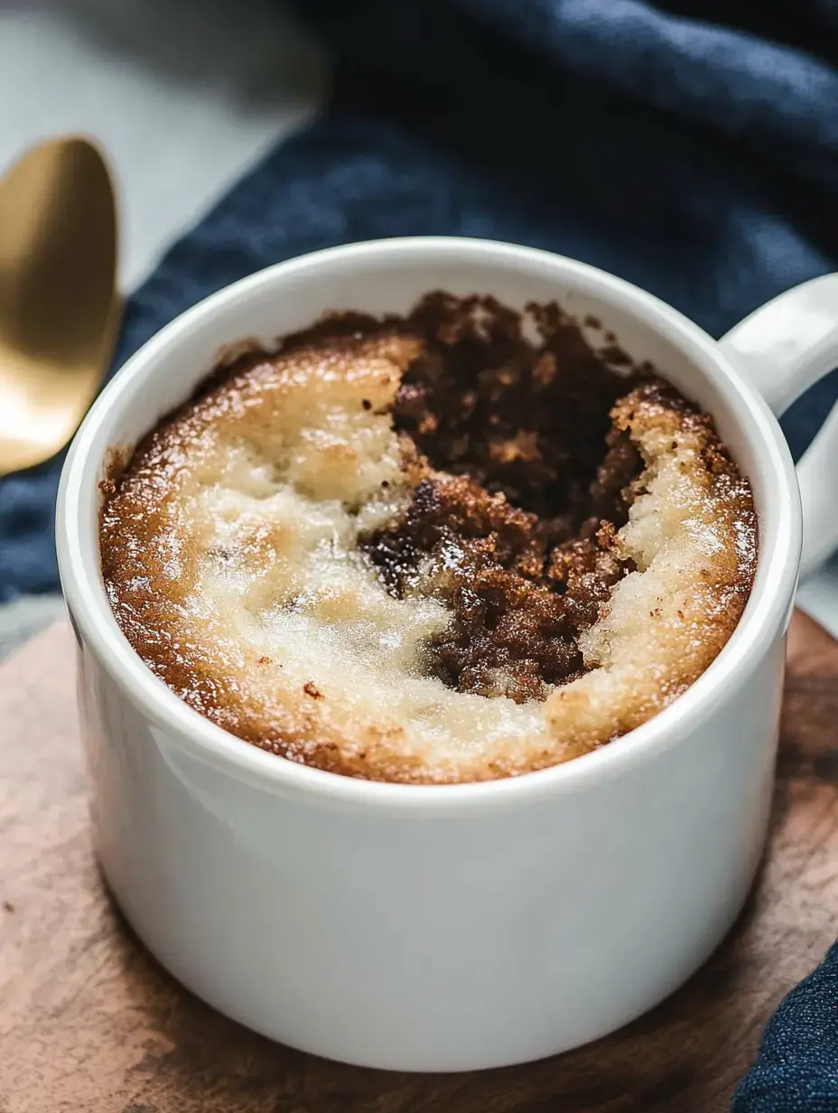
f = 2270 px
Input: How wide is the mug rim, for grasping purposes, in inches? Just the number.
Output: 3.5
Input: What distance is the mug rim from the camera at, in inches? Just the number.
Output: 9.9
